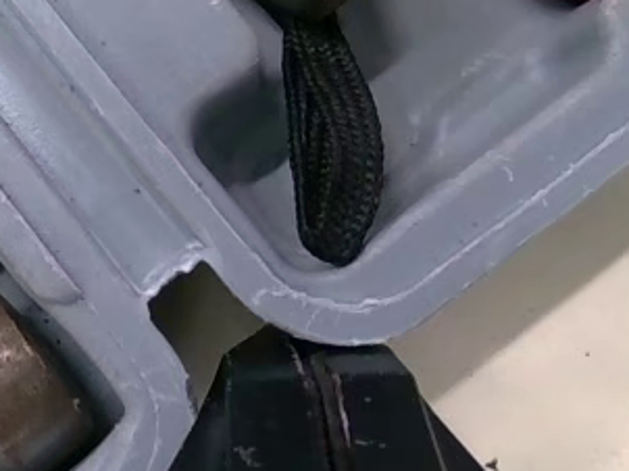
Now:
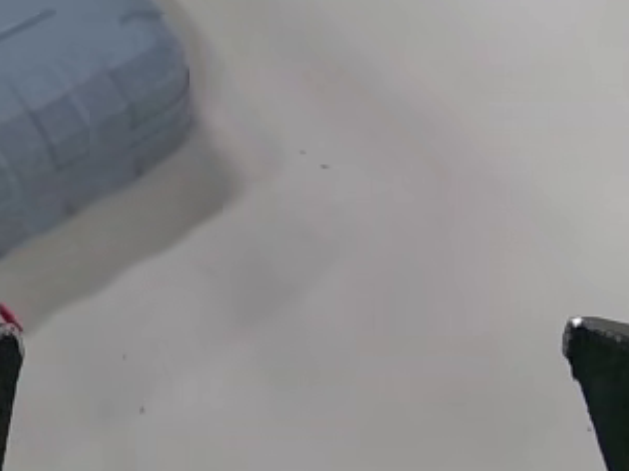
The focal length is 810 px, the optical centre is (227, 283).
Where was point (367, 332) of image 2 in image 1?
out of view
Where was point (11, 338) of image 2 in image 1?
on the gripper
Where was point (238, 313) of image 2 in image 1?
out of view
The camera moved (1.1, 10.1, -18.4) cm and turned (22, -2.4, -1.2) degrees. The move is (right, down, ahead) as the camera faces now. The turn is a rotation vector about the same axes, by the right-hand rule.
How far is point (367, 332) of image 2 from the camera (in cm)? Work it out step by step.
Match in image 1: out of view, so can't triangulate
Depth ≈ 23.4 cm
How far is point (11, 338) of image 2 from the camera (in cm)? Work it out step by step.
Match in image 1: it moves with the camera, so can't triangulate
Depth ≈ 9.9 cm
